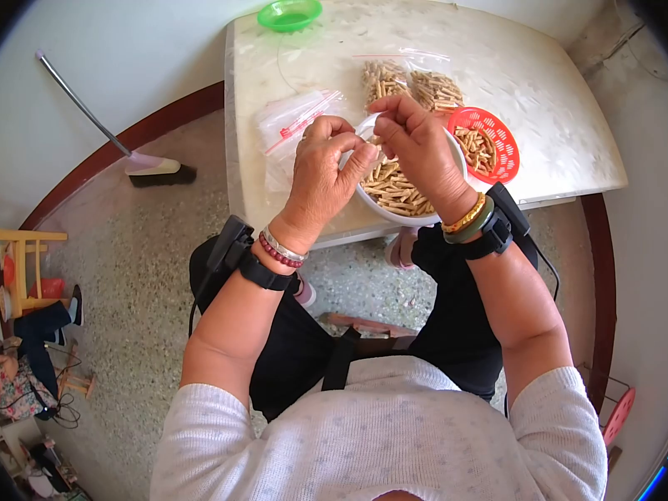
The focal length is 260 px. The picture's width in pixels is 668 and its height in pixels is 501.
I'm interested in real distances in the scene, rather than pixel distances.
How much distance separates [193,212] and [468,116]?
0.94 metres

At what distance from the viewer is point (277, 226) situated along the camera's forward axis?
0.28 metres

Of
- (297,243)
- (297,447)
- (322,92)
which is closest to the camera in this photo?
(297,447)

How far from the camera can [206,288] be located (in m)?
0.29

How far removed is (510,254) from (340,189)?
0.19 meters

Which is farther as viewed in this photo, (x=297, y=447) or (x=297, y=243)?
(x=297, y=243)

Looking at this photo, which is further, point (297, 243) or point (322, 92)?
point (322, 92)

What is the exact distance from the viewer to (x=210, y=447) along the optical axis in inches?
6.21

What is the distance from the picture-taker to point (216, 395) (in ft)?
0.72

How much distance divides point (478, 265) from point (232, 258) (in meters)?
0.28

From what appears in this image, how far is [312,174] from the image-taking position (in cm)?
24.4

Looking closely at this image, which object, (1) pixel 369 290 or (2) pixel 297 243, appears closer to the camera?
(2) pixel 297 243

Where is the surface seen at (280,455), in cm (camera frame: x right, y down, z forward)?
(-4.5, 17.6, 16.5)

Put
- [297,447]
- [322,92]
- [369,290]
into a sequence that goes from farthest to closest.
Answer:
[369,290]
[322,92]
[297,447]

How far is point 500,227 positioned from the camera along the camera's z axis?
22.6 centimetres

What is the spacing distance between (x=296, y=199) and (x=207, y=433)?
0.25 metres

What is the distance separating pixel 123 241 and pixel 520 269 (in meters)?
1.31

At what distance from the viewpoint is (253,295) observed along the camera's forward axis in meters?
0.28

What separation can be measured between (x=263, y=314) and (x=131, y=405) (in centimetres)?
124.9

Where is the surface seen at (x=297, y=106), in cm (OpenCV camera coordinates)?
(-6.7, -27.2, 42.5)

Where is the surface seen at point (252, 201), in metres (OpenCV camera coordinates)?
(-0.143, -0.087, 0.431)

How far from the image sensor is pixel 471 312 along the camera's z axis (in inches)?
13.22

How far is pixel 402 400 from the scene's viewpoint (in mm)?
234
